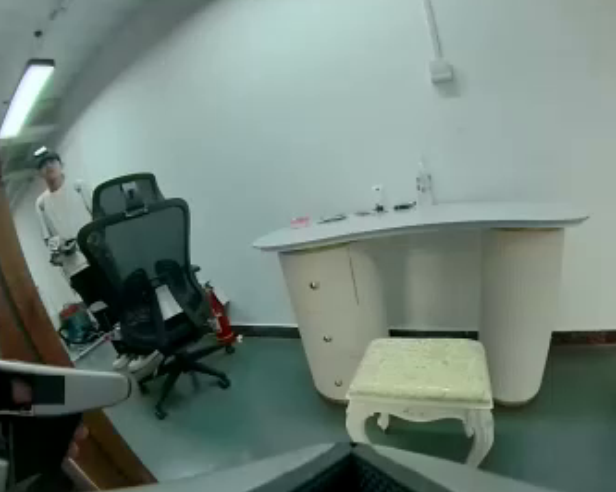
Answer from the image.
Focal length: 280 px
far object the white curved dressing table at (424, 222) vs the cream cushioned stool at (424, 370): the white curved dressing table
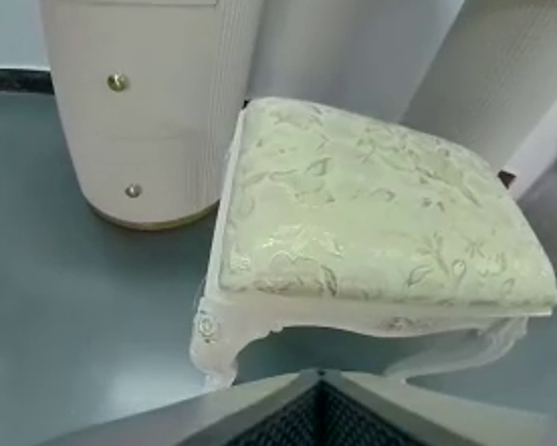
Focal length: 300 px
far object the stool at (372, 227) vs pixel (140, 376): pixel (140, 376)
